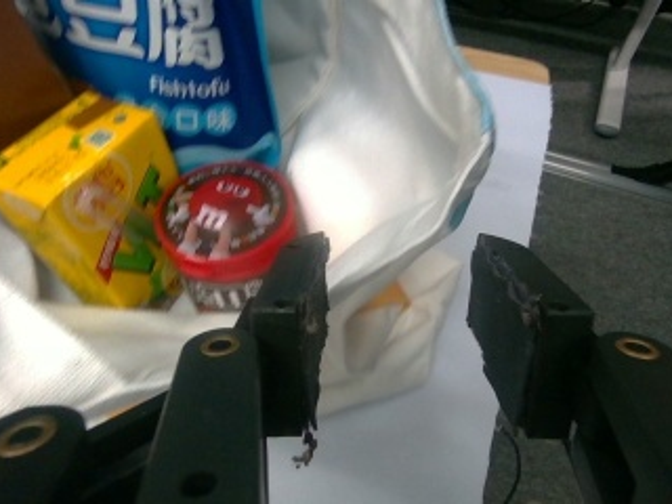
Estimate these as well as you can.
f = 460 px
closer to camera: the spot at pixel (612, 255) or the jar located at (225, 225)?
The jar located at (225, 225).
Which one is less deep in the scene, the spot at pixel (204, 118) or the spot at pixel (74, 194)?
The spot at pixel (74, 194).
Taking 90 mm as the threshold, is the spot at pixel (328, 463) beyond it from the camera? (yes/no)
Yes.
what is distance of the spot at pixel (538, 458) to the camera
823 mm.
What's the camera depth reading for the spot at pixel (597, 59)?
1575 mm.
